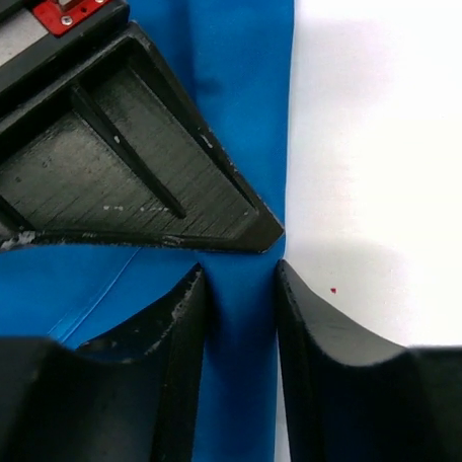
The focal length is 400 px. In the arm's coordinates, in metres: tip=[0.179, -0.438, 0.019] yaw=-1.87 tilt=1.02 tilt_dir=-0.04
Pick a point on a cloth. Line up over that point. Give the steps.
Cloth: pixel (222, 30)
Where the gripper would land: (238, 270)
Error right in the image ≈ -0.004 m
Error up in the image ≈ 0.092 m
Image right, in the arm's axes = (cos(yaw), sin(yaw)) = (cos(-1.87), sin(-1.87)) = (-0.295, -0.956)
Image up, in the arm's axes = (-sin(yaw), cos(yaw)) = (0.956, -0.295)
Move = error right · image right + error up · image up = -0.004 · (-0.295, -0.956) + 0.092 · (0.956, -0.295) = (0.089, -0.023) m
Goal = tip + move = (0.179, -0.438) + (0.089, -0.023) = (0.268, -0.461) m
Distance to move = √(0.089² + (-0.023)²) = 0.092 m
Already lined up (within 0.02 m)? 0.092 ≥ 0.02, so no
